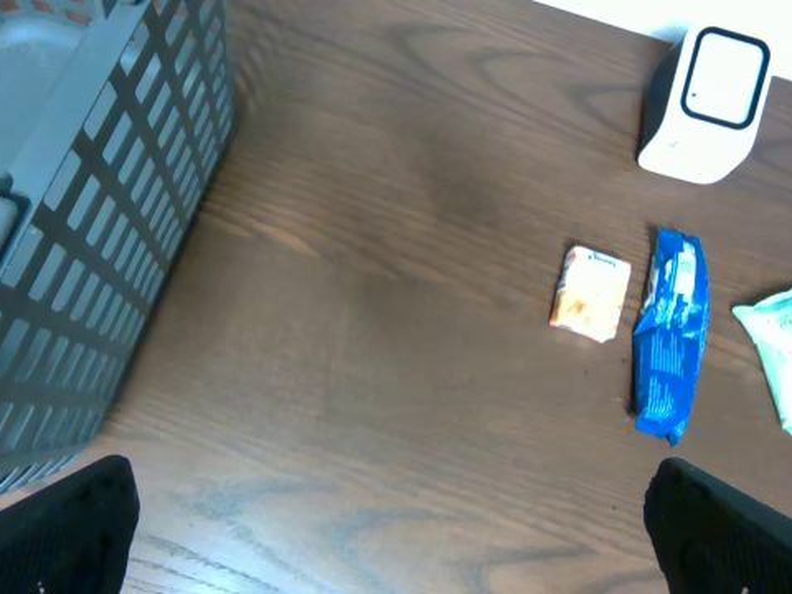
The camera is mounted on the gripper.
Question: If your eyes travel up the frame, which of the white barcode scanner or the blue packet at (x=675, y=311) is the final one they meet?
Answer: the white barcode scanner

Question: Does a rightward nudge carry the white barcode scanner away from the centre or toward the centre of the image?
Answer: away from the centre

